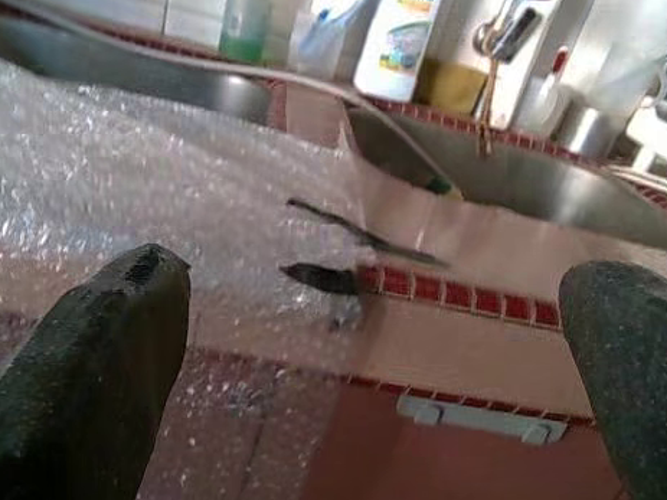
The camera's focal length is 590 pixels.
How far is the spot at pixel <15, 95> away from the bubble wrap at <32, 164>?
0.073 m.

How far back from the lens is the spot at pixel <307, 283>?
0.307 m.

The spot at pixel <267, 309> is how far from the spot at pixel <159, 287>?
0.223 m.

Depth reading at the bubble wrap at <32, 164>?
0.305 m.

For this image, determine the depth of the spot at pixel <15, 95>.
0.347 m.

